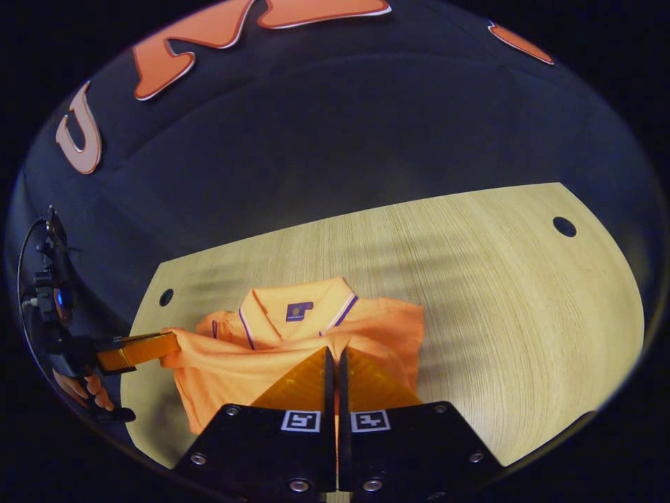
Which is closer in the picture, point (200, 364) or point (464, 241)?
point (200, 364)

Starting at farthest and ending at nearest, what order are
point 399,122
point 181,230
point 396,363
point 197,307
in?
point 181,230 > point 197,307 > point 399,122 > point 396,363

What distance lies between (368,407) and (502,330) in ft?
0.64

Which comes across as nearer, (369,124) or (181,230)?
(369,124)

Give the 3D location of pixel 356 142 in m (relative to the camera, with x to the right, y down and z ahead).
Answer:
(0.031, -0.169, 0.275)

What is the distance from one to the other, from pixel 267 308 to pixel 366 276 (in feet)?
0.48

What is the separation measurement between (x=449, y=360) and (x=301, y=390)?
0.17 metres

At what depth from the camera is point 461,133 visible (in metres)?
0.25

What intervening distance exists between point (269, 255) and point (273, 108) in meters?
0.27

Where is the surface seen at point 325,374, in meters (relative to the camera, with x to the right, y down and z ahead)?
(-0.005, 0.075, 0.105)

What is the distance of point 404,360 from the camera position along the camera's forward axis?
0.625 ft

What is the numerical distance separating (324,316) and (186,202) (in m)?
0.34

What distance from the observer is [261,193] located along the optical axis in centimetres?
34.6

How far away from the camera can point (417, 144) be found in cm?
27.4

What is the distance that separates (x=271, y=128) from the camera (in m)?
0.25

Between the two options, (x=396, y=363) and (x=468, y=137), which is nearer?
(x=396, y=363)

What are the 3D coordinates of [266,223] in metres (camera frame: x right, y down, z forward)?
(-0.129, -0.061, 0.410)

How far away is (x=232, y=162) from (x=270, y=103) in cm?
11.9

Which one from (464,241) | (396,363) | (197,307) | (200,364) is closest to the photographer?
(396,363)

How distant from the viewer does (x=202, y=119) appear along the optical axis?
0.21m

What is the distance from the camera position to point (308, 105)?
0.729ft

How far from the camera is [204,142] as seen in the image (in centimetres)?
24.7

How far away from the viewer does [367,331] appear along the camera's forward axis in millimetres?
225
